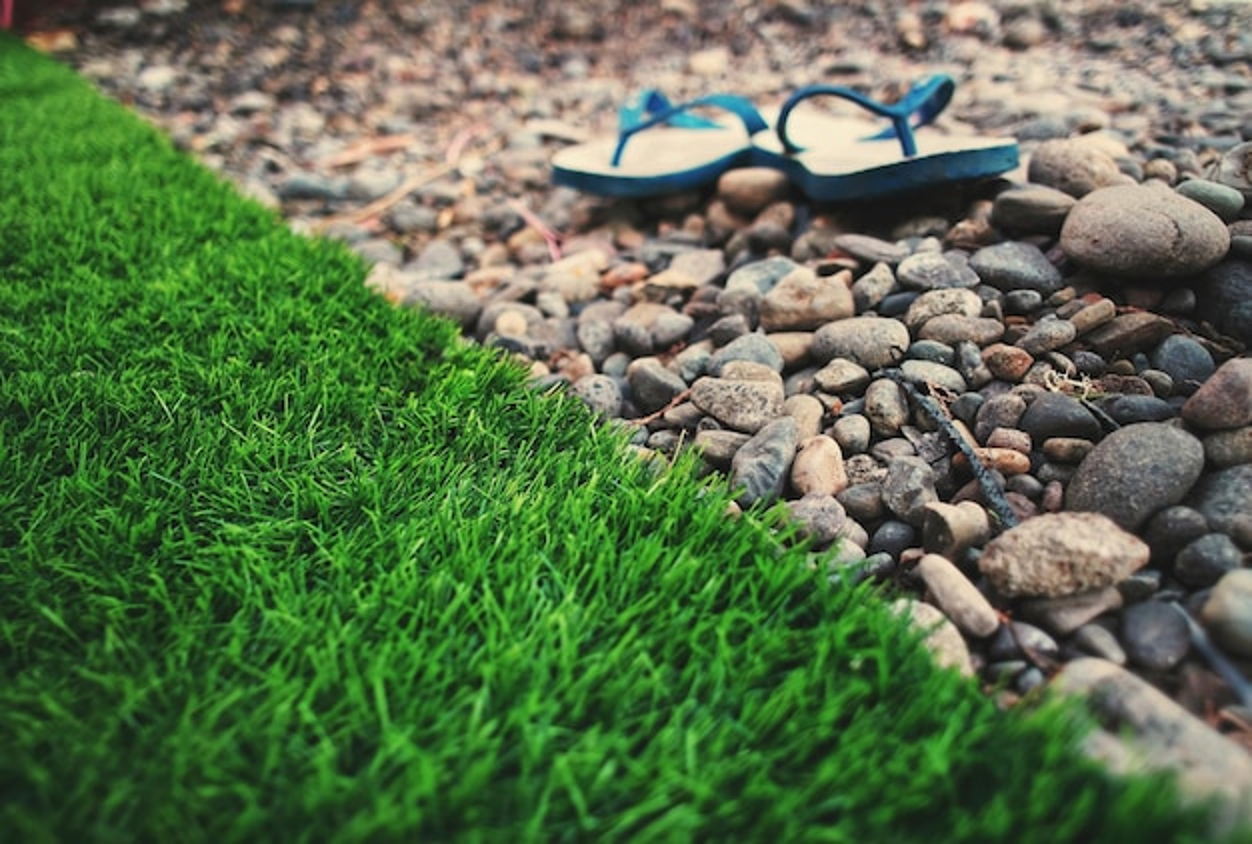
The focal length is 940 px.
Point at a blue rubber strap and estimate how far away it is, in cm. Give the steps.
Location: (895, 113)
Endpoints: (779, 119), (951, 101)
Size in pixels = √((951 − 779)² + (119 − 101)²) = 173 px
Real size ≈ 13.5 cm
Distance = focal length × real size / size in pixels = 940 × 13.5 / 173 = 73.4 cm
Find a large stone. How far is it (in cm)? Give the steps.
Location: (1061, 555)
Endpoints: (979, 565), (1147, 547)
Size in pixels = √((1147 − 979)² + (565 − 547)²) = 169 px
Real size ≈ 7.7 cm
Distance = focal length × real size / size in pixels = 940 × 7.7 / 169 = 42.8 cm
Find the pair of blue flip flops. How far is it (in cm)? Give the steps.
Location: (785, 147)
Endpoints: (553, 159), (1013, 143)
Size in pixels = √((1013 − 553)² + (159 − 143)²) = 460 px
Real size ≈ 39.0 cm
Distance = focal length × real size / size in pixels = 940 × 39.0 / 460 = 79.7 cm
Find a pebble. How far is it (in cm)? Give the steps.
Location: (1143, 233)
Endpoints: (1063, 227), (1229, 239)
Size in pixels = √((1229 − 1063)² + (239 − 227)²) = 166 px
Real size ≈ 9.4 cm
Distance = focal length × real size / size in pixels = 940 × 9.4 / 166 = 53.2 cm
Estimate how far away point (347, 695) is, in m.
0.388
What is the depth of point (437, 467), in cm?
50.2
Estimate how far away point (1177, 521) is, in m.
0.434
